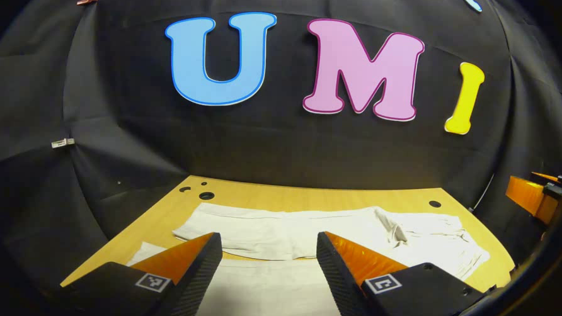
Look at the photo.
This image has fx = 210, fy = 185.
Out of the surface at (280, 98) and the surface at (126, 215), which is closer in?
surface at (280, 98)
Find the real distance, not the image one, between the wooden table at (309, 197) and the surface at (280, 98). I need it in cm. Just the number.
40.0
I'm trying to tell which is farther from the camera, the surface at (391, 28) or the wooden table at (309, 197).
wooden table at (309, 197)
